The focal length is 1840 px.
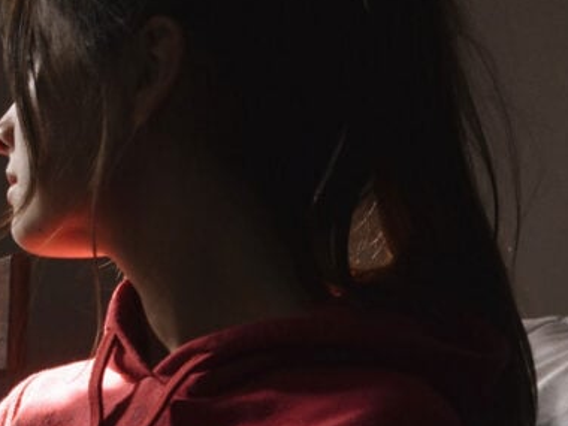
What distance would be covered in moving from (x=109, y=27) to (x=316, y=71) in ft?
0.36

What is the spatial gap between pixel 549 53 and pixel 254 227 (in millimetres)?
1556

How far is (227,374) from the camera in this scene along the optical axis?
0.90 metres

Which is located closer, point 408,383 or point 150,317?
point 408,383

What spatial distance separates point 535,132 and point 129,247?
5.00ft

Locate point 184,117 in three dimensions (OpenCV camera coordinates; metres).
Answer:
(-0.05, -0.05, 0.96)

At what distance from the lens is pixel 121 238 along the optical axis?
983mm

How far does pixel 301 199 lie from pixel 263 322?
0.09m

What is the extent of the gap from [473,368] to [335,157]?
14 centimetres

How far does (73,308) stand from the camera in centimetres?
269

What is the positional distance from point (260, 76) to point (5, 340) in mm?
530

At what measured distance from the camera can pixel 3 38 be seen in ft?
3.33

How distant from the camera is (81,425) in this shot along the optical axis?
102 cm

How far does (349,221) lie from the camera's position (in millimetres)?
944

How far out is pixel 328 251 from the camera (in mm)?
946

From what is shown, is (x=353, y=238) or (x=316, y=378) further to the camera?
(x=353, y=238)

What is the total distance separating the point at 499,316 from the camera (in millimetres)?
922

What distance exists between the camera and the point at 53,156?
0.96m

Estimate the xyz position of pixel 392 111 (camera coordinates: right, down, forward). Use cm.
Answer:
(6, -5, 95)

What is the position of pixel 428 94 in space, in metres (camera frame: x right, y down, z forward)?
(0.07, -0.06, 0.96)
